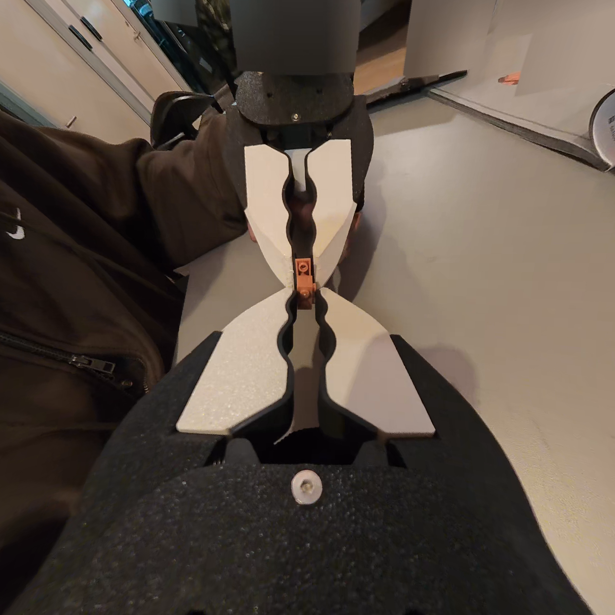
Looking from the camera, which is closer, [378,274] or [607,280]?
[607,280]

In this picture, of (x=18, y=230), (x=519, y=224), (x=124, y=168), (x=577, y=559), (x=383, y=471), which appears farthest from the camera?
(x=124, y=168)

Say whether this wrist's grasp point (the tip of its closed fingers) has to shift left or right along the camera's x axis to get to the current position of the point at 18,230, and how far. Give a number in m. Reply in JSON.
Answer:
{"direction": "left", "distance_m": 0.240}

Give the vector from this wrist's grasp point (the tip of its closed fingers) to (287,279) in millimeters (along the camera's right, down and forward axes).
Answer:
(-10, -7, 0)

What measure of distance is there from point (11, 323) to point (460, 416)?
0.302m

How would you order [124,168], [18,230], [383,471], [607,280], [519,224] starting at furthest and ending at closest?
[124,168] → [18,230] → [519,224] → [607,280] → [383,471]

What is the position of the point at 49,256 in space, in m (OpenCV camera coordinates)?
(-0.226, -0.045, 0.226)

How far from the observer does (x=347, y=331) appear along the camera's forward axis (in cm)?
9.7

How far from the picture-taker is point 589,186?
0.161 metres

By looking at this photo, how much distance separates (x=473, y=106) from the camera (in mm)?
224

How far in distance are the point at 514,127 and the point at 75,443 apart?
41.8cm

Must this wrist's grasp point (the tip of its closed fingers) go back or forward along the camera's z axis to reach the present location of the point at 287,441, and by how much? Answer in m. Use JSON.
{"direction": "forward", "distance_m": 0.032}

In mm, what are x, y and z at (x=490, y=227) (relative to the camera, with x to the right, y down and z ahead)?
(128, -56, 181)

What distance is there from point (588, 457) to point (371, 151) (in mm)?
186

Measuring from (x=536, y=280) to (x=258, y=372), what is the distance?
17.3cm

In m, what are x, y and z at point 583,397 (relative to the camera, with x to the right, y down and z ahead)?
(0.133, 0.043, 0.125)

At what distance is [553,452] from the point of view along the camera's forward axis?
0.122 metres

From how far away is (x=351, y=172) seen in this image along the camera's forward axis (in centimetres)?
15.0

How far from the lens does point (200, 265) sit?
1.133 ft

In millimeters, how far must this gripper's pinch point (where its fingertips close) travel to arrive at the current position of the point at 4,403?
226

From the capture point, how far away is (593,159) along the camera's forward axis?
0.162 metres

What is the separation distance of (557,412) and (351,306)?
0.385ft

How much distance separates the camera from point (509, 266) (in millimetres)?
164

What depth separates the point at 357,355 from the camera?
86mm

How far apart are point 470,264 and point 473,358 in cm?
6.6

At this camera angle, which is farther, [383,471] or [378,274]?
[378,274]
